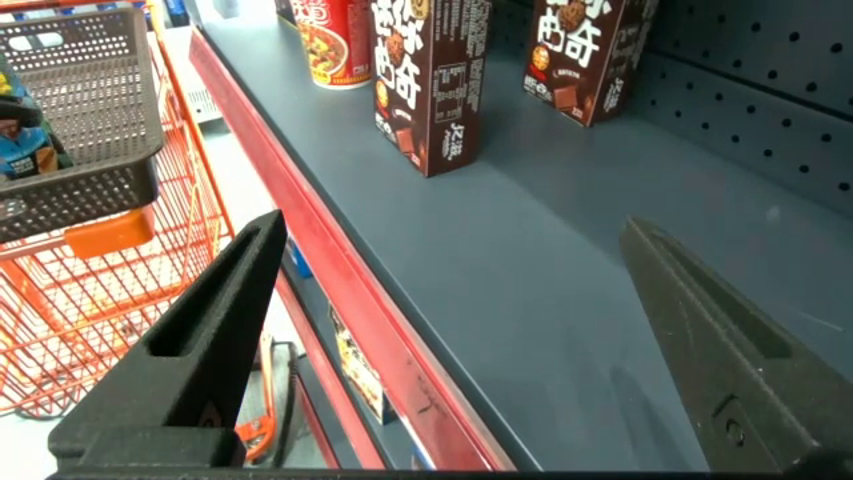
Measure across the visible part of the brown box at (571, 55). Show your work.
Physical size ≈ 9.6 cm
Edges: (529, 49), (636, 65)
Size in pixels = √((636 − 529)² + (65 − 49)²) = 108 px
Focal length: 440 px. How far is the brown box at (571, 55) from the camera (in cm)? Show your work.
Distance = focal length × physical size ÷ size in pixels = 440 × 9.6 ÷ 108 = 39.1 cm
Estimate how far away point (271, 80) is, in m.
0.47
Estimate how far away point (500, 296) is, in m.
0.26
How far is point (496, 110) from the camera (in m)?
0.42
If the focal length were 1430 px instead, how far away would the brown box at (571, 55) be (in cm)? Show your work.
Distance = focal length × physical size ÷ size in pixels = 1430 × 9.6 ÷ 108 = 127.1 cm
